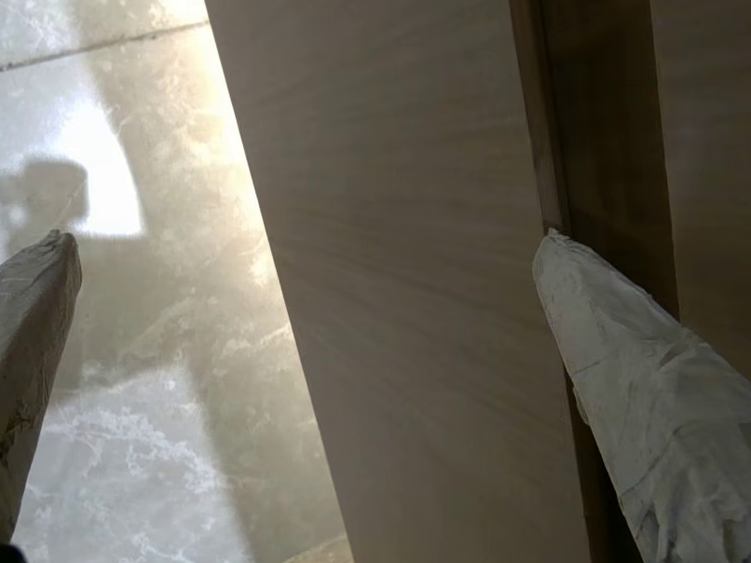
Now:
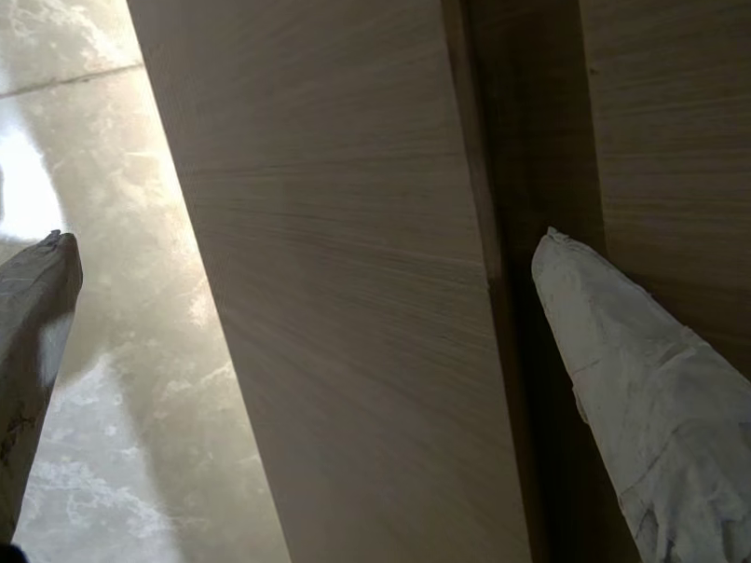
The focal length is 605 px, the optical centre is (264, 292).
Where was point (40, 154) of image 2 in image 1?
[108, 110]
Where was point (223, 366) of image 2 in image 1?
[282, 327]
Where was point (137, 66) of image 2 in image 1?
[203, 23]
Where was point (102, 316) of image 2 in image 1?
[164, 271]
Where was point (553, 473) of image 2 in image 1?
hidden
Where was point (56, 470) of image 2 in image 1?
[117, 420]
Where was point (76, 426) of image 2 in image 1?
[137, 378]
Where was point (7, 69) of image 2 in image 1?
[79, 26]
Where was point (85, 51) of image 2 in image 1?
[153, 9]
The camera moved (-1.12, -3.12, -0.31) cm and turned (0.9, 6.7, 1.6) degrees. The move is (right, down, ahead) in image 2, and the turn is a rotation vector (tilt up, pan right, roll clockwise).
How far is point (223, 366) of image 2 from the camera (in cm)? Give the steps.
In image 1: (282, 327)
Lens distortion: small
Corrected for the turn = (282, 327) rotated by (-0.9, -6.7, -1.6) degrees = (212, 337)
Disparity in y = 337 - 366 = -29 px
Pixels from centre = 337 - 292 = 45 px
Depth = (focal length × move down - pixels from centre × move ahead) / disparity = (605 × (-3.12) - 45 × (-0.31)) / (-29) = (-1887.6 - (-13.95)) / (-29) = -1873.65 / (-29) = 64.6 cm
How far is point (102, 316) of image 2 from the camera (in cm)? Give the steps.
In image 1: (164, 271)
Lens distortion: small
Corrected for the turn = (164, 271) rotated by (-0.9, -6.7, -1.6) degrees = (89, 284)
Disparity in y = 284 - 316 = -32 px
Pixels from centre = 284 - 292 = -8 px
Depth = (focal length × move down - pixels from centre × move ahead) / disparity = (605 × (-3.12) - (-8) × (-0.31)) / (-32) = (-1887.6 - 2.48) / (-32) = -1890.08 / (-32) = 59.1 cm
